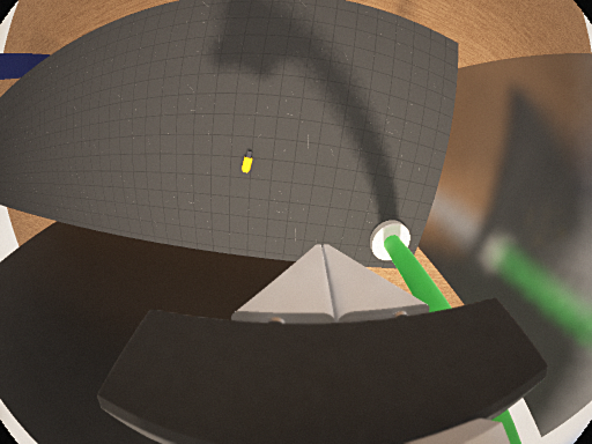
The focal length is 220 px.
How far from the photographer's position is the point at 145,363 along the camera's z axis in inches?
1.35

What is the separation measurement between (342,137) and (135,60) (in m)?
0.463

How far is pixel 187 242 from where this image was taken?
1.505ft

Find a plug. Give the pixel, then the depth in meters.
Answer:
(248, 162), 0.378 meters

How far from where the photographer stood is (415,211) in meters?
0.430

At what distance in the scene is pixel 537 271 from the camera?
0.687 feet

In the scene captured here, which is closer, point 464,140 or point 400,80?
point 400,80

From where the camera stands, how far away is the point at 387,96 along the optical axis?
0.336 meters

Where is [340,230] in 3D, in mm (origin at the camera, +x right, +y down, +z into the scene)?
(91, 18, 448)

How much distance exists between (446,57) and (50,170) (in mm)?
1088

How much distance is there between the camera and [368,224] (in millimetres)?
443

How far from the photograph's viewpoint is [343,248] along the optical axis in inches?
18.31

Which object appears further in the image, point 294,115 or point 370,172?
point 370,172

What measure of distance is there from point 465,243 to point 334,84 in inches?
17.95

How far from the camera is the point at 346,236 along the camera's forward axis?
1.488 ft

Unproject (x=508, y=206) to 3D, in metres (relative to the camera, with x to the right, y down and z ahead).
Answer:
(0.423, -0.031, 0.296)

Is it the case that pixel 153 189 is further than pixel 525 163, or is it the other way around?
pixel 153 189

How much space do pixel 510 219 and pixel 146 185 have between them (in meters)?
0.759
